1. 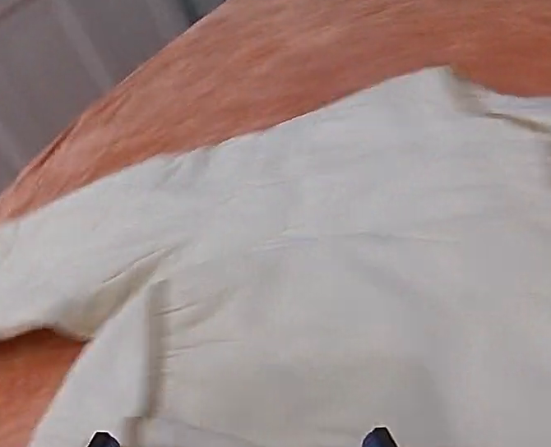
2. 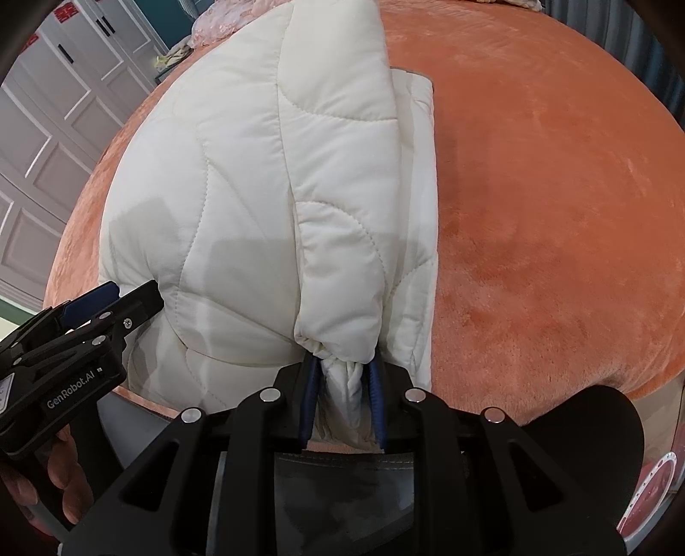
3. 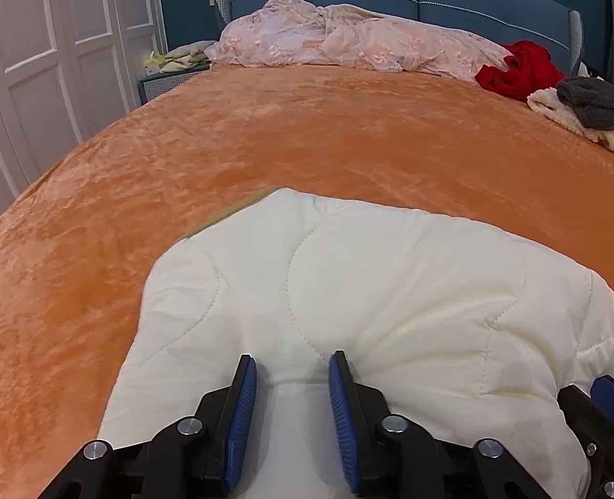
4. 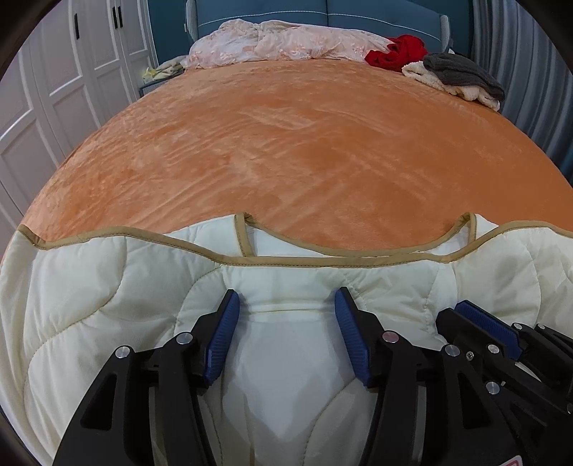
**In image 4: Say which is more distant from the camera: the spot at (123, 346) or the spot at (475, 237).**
the spot at (475, 237)

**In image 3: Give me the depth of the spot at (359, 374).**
roughly 11.1 centimetres

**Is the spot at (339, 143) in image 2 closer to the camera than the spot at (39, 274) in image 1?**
yes

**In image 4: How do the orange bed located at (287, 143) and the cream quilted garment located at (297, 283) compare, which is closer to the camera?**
the cream quilted garment

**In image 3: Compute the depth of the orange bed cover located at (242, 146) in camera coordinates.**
roughly 40.0 centimetres

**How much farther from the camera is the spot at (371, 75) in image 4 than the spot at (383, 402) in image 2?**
49.2 centimetres

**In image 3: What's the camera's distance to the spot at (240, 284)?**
roughly 13.6 centimetres

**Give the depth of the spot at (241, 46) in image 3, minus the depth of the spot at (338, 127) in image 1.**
67.1 centimetres

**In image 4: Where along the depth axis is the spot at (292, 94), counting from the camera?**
roughly 36.8 centimetres

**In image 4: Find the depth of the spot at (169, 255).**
roughly 11.0 centimetres

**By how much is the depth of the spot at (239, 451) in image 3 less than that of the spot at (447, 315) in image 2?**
7.1 centimetres

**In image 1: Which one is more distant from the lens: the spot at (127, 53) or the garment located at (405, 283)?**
the spot at (127, 53)

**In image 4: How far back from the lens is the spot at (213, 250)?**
roughly 13.5 centimetres

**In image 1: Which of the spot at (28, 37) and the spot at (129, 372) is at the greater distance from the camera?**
the spot at (28, 37)

